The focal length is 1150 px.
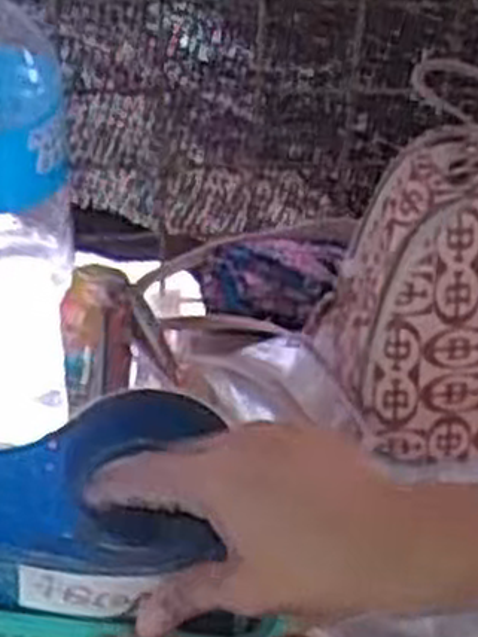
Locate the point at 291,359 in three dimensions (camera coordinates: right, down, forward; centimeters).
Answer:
(3.0, 2.3, 64.5)

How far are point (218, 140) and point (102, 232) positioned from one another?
100mm

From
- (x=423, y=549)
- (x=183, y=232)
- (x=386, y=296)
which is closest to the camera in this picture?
(x=423, y=549)

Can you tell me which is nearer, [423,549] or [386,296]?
[423,549]

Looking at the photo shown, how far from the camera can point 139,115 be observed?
0.676 metres

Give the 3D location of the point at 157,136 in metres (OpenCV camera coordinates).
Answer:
(-0.049, -0.110, 0.690)

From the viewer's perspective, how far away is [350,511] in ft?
1.463

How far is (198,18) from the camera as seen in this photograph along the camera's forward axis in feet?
2.083

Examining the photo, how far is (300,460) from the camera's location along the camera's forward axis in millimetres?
456

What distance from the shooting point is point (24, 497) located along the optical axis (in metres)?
0.500

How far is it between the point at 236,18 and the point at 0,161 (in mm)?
163

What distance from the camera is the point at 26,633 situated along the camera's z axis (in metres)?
0.532

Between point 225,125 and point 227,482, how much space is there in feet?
0.976

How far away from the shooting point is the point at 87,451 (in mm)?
514

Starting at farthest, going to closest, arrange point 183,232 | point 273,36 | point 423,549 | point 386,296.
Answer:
1. point 183,232
2. point 273,36
3. point 386,296
4. point 423,549

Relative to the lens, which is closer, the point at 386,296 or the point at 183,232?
the point at 386,296

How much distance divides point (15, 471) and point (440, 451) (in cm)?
23.1

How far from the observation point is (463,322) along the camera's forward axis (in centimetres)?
57.2

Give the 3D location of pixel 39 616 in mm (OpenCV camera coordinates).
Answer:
(-88, 132, 529)

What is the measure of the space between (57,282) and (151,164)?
0.308ft

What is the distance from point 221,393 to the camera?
0.640 m

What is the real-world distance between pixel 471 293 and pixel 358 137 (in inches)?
7.13
